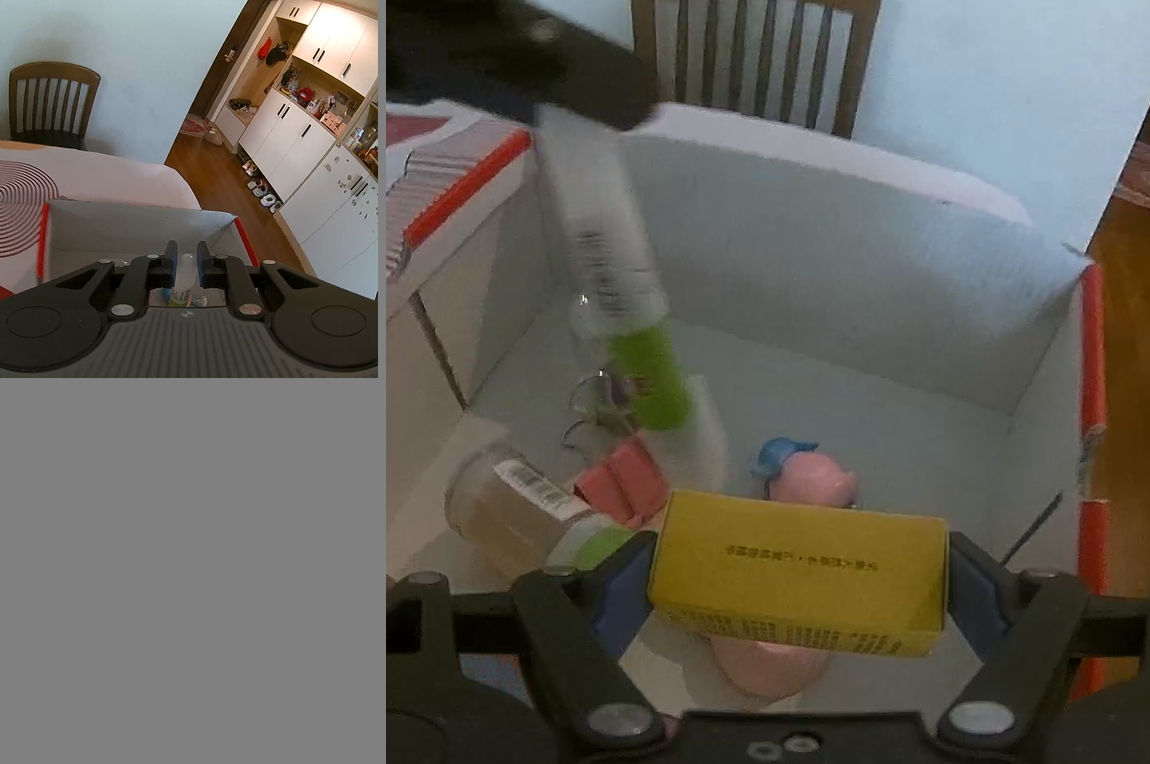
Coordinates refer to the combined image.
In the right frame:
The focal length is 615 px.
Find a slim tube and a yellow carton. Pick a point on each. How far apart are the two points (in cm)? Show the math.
Slim tube: at (619, 300), depth ≈ 14.6 cm
Yellow carton: at (801, 564), depth ≈ 11.9 cm
Gap across the image ≈ 7.3 cm
Depth gap = 14.6 − 11.9 = 2.7 cm
Straight-line distance = √(gap across the image² + depth gap²) = √(7.3² + 2.7²) = 7.8 cm
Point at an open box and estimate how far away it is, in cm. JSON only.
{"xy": [899, 267], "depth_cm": 27.5}
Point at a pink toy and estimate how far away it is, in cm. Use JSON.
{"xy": [817, 485], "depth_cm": 24.2}
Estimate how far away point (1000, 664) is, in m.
0.07
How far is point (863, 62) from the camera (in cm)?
98.5
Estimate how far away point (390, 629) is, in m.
0.07
